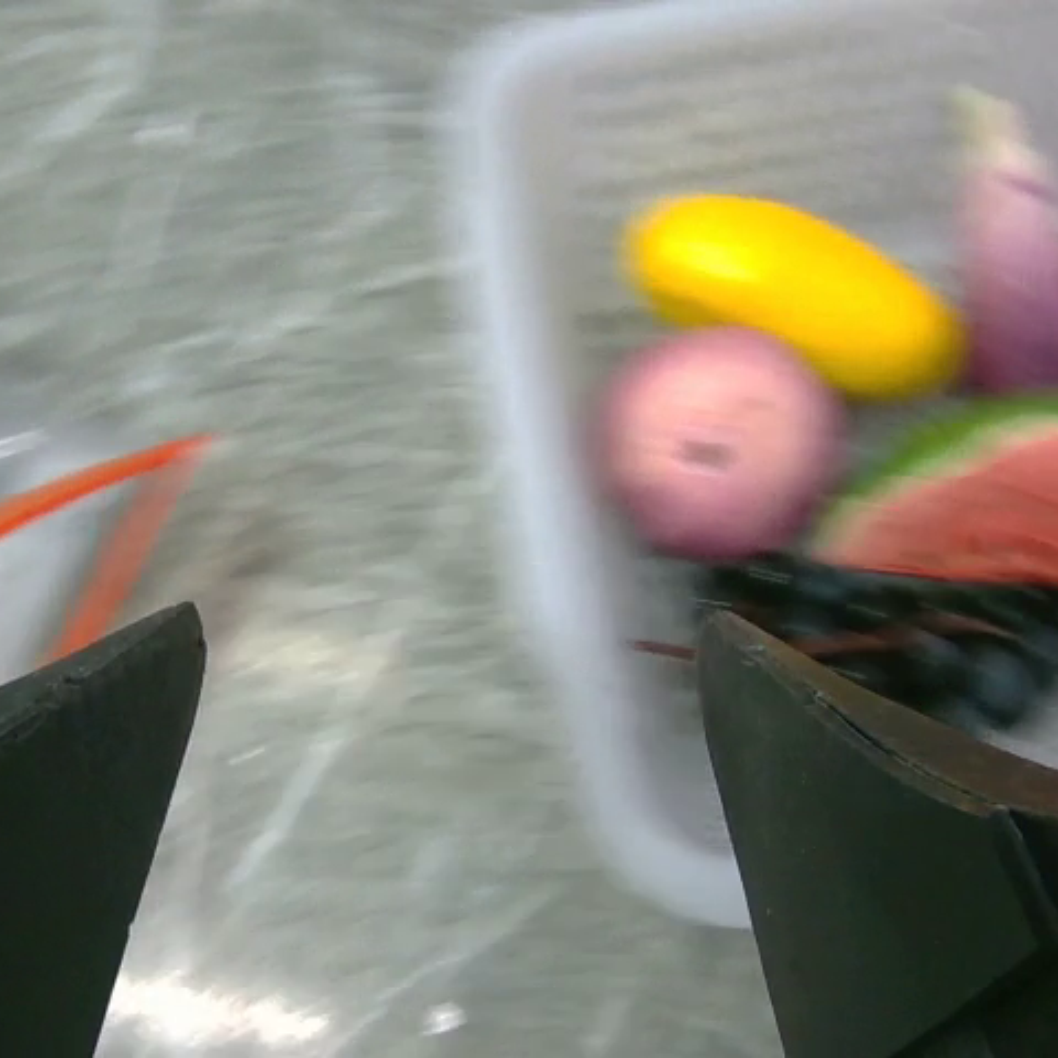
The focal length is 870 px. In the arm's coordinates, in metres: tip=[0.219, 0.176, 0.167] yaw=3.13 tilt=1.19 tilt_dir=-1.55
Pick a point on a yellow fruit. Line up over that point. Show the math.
Yellow fruit: pixel (715, 258)
Going straight down, the gripper lands at: (496, 722)
Gap right in the image ≈ 0.076 m
Gap up in the image ≈ 0.146 m
Image right, in the arm's axes = (cos(yaw), sin(yaw)) = (cos(3.13), sin(3.13)) = (-1.000, 0.012)
Image up, in the arm's axes = (-sin(yaw), cos(yaw)) = (-0.012, -1.000)
Move = gap right * image right + gap up * image up = 0.076 * (-1.000, 0.012) + 0.146 * (-0.012, -1.000) = (-0.078, -0.145) m
Goal = tip + move = (0.219, 0.176) + (-0.078, -0.145) = (0.141, 0.031) m
Distance to move = sqrt((-0.078)^2 + (-0.145)^2) = 0.165 m
Lined up before moving (within 0.02 m)? 0.165 >= 0.02, so no
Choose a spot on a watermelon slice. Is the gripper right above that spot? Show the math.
Watermelon slice: pixel (1039, 486)
Going straight down, the gripper lands at: (496, 722)
Gap right in the image ≈ 0.168 m
Gap up in the image ≈ 0.065 m
Image right, in the arm's axes = (cos(yaw), sin(yaw)) = (cos(3.13), sin(3.13)) = (-1.000, 0.012)
Image up, in the arm's axes = (-sin(yaw), cos(yaw)) = (-0.012, -1.000)
Move = gap right * image right + gap up * image up = 0.168 * (-1.000, 0.012) + 0.065 * (-0.012, -1.000) = (-0.169, -0.063) m
Goal = tip + move = (0.219, 0.176) + (-0.169, -0.063) = (0.050, 0.113) m
Distance to move = sqrt((-0.169)^2 + (-0.063)^2) = 0.180 m
Lined up (within 0.02 m)? 0.180 >= 0.02, so no
